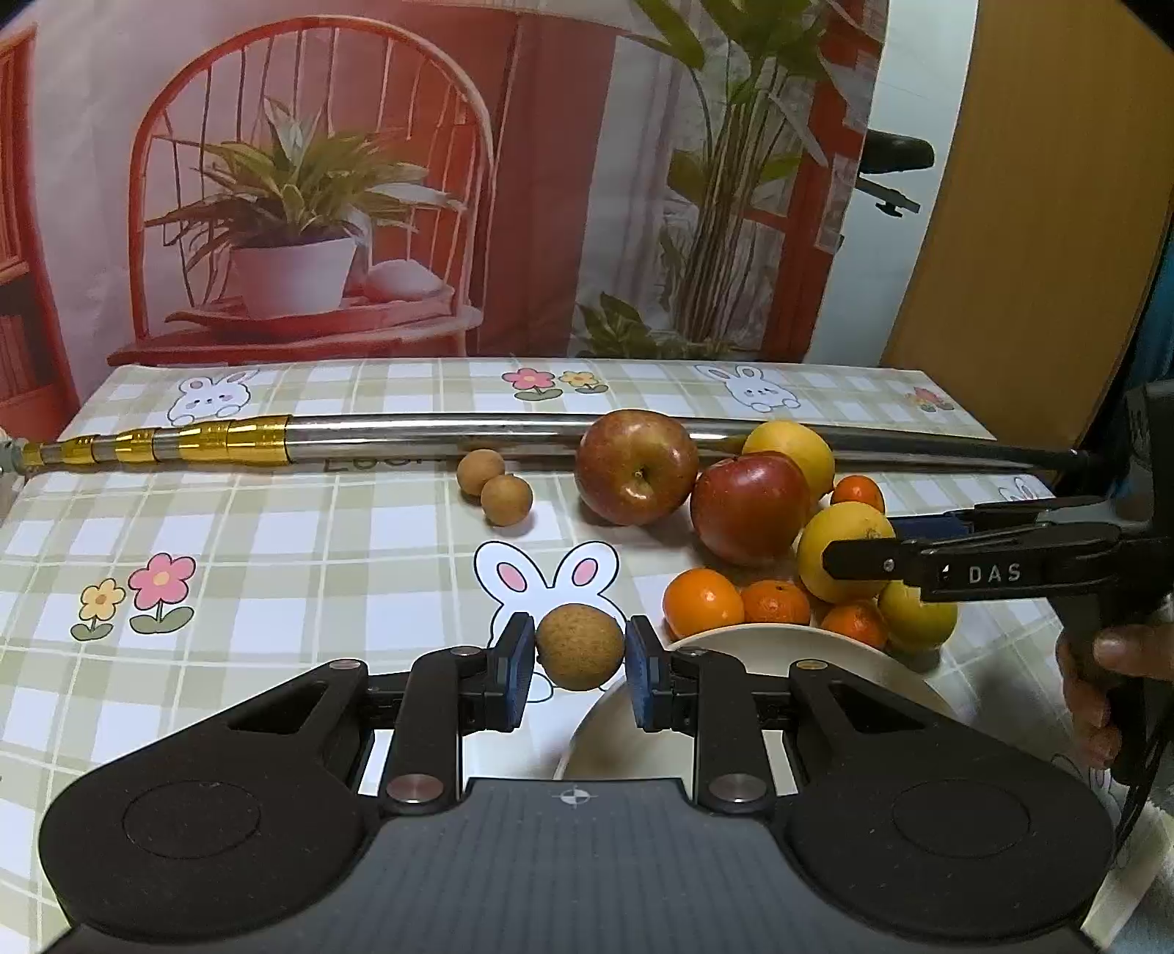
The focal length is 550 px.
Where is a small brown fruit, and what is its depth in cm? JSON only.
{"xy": [580, 655], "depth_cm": 13.0}
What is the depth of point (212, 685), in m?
0.177
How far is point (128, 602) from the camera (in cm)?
19.5
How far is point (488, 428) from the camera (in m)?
0.302
